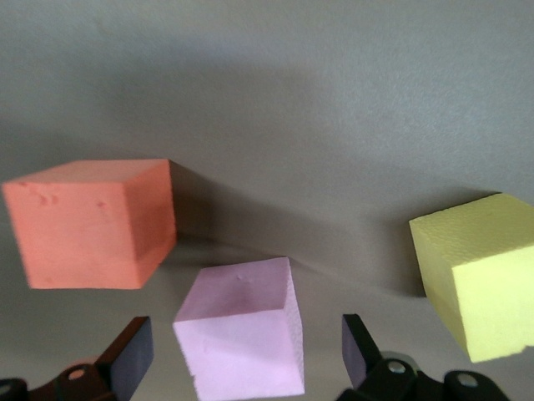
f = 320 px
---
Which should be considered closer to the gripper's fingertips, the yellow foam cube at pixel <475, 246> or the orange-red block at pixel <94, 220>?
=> the orange-red block
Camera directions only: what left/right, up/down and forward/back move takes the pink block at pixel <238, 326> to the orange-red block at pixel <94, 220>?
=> left 7.0 cm, then up 5.5 cm, then back 0.9 cm
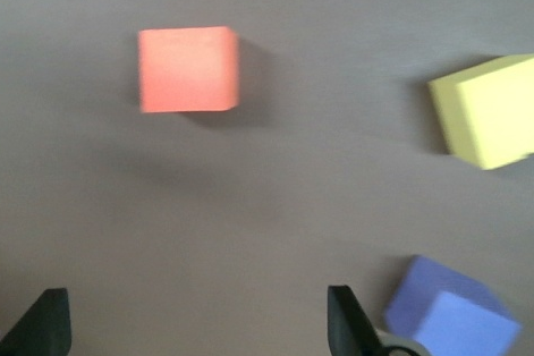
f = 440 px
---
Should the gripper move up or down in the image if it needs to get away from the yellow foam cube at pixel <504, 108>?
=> down
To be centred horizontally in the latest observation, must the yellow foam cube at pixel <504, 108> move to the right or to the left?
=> left
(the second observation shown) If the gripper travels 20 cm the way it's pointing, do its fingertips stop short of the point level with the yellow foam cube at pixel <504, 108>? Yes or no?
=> no
